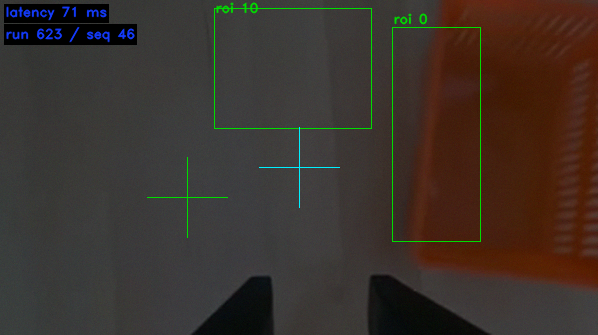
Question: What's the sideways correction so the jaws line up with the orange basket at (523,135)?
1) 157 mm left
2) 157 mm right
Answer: 2

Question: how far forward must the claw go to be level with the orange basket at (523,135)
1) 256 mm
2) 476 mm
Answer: 1

